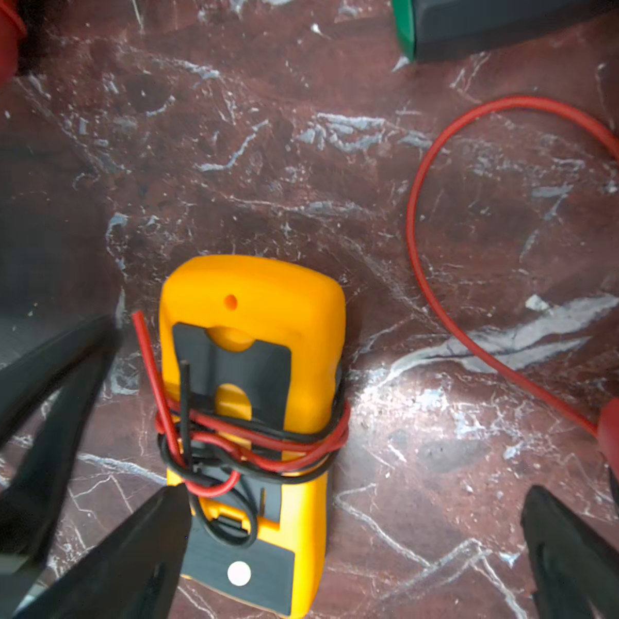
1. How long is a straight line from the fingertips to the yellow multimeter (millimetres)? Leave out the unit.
61
